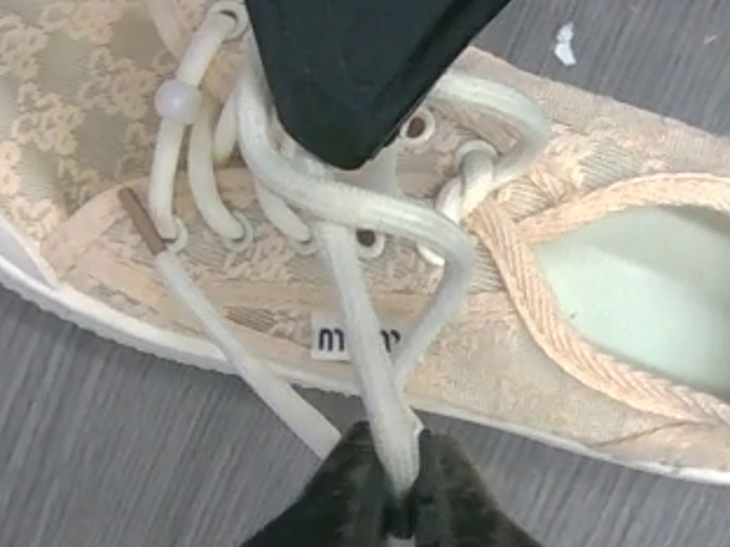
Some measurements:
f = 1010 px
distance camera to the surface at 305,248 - 21.0 cm
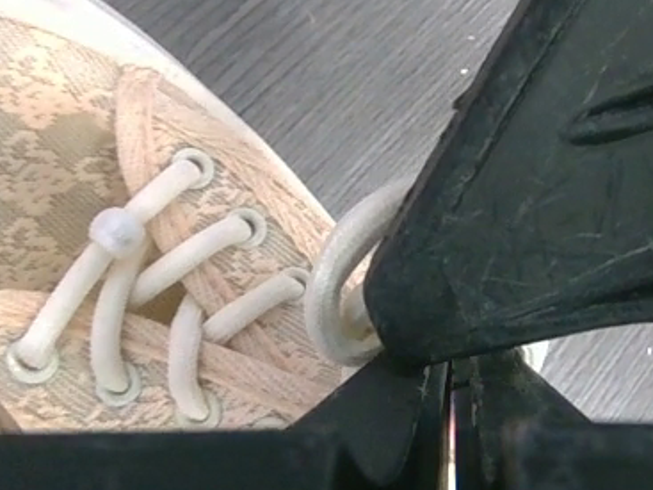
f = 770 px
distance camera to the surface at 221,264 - 16.2 cm
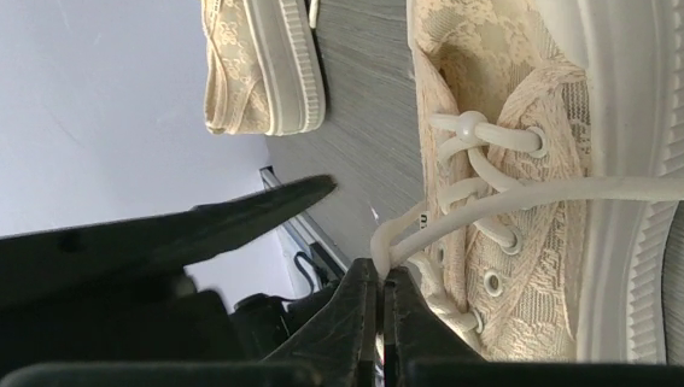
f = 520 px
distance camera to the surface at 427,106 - 18.4 cm
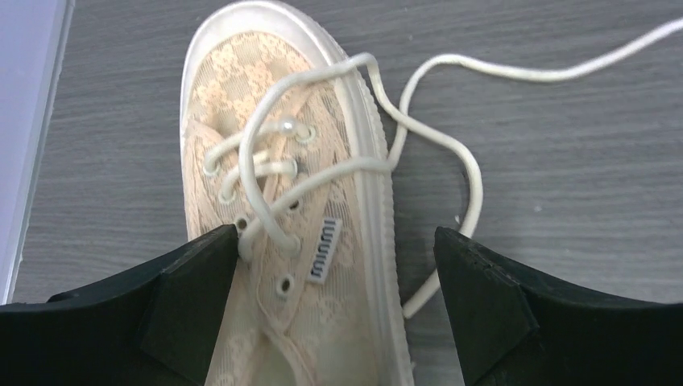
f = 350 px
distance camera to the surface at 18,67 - 28.8 cm
